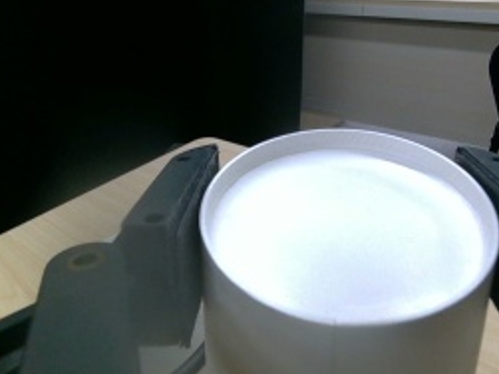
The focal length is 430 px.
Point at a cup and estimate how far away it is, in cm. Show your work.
Position in the image: (348, 241)
Opposite edges: (205, 259), (496, 259)
Apparent size = 496 − 205 = 291 px
True size ≈ 4.9 cm
Depth = focal length × true size ÷ apparent size = 430 × 4.9 ÷ 291 = 7.2 cm
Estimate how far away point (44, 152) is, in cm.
118.2
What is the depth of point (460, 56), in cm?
146.3
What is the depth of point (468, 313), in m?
0.069
